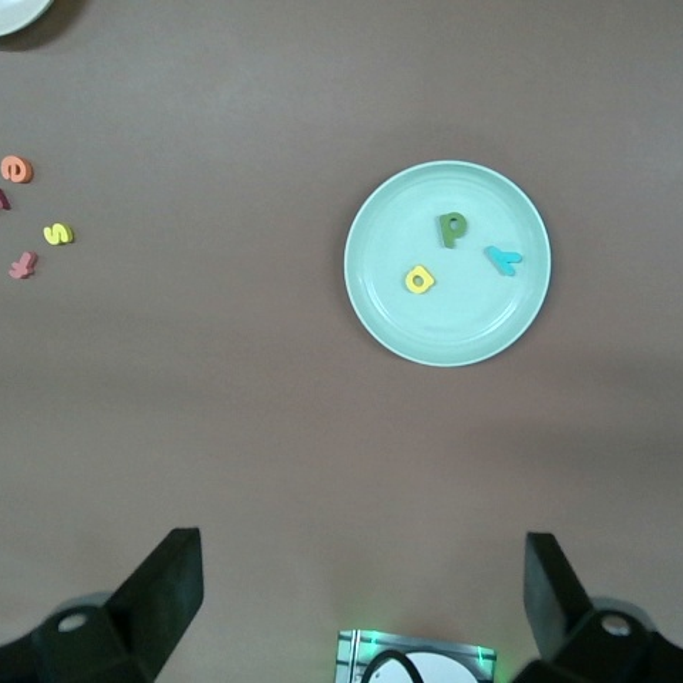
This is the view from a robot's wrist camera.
Query: How far sideways, vertically and forward or back is the blue plate near [447, 295] from the tool tip? No need to be exact. Spell it out.
Result: Right by fifty-eight millimetres, up by sixty-two millimetres, forward by four hundred five millimetres
